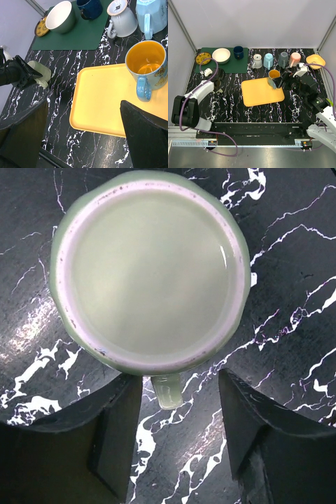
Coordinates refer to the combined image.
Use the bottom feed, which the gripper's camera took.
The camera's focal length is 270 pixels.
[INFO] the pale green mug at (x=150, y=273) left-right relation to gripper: left
